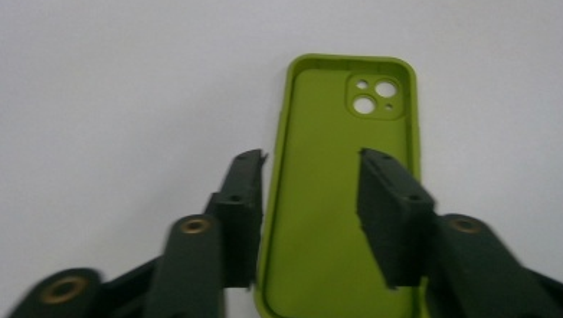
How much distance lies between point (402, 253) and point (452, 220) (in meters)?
0.014

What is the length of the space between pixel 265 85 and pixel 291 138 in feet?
0.141

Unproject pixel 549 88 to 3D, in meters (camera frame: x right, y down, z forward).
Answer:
(0.158, -0.042, 0.183)

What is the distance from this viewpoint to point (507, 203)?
15.8 centimetres

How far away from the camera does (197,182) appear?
0.177 meters

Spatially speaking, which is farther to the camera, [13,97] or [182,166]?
[13,97]

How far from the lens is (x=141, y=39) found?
227 mm

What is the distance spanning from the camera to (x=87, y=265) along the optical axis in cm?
16.3

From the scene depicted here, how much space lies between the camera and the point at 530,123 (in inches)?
6.90

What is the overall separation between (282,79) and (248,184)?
0.430ft

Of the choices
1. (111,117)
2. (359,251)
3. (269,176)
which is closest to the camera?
(359,251)

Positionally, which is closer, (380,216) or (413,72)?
(380,216)

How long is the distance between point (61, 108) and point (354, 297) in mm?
216

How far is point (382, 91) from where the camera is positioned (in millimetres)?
192

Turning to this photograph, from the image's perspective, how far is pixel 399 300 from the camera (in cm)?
14.3

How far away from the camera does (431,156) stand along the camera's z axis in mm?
172

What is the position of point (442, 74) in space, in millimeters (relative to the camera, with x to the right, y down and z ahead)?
(100, -53, 194)

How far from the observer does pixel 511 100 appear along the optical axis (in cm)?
18.2

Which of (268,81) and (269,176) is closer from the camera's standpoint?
(269,176)

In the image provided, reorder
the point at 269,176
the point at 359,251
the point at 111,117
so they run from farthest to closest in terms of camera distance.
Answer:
the point at 111,117, the point at 269,176, the point at 359,251

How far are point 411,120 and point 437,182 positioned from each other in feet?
0.122

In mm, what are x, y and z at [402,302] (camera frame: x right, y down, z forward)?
(55, 66, 143)

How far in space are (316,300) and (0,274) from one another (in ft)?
0.545
